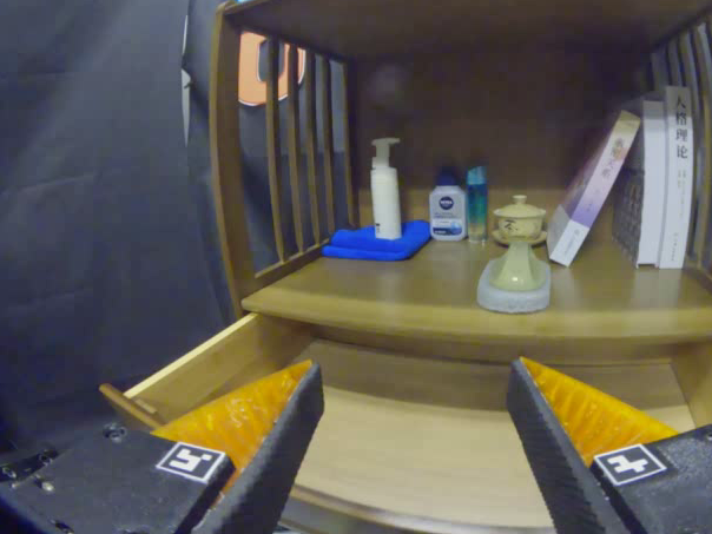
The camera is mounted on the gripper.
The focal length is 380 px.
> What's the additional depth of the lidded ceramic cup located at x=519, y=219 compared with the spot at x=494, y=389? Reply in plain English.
The camera's distance to the lidded ceramic cup located at x=519, y=219 is greater than its distance to the spot at x=494, y=389 by 12.4 centimetres.
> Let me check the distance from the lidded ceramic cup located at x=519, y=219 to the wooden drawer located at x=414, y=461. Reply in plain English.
The lidded ceramic cup located at x=519, y=219 and the wooden drawer located at x=414, y=461 sit about 40.2 centimetres from each other.
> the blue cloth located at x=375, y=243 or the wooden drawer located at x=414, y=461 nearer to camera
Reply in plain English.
Looking at the blue cloth located at x=375, y=243 and the wooden drawer located at x=414, y=461, what sits nearer the lens is the wooden drawer.
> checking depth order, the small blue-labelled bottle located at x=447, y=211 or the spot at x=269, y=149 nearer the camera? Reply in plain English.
Out of the small blue-labelled bottle located at x=447, y=211 and the spot at x=269, y=149, closest to the camera is the spot at x=269, y=149.
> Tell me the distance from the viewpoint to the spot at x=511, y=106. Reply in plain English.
The distance from the camera to the spot at x=511, y=106 is 52.0 centimetres.
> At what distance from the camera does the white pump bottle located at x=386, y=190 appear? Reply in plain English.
The distance between the camera and the white pump bottle located at x=386, y=190 comes out to 58.4 centimetres.
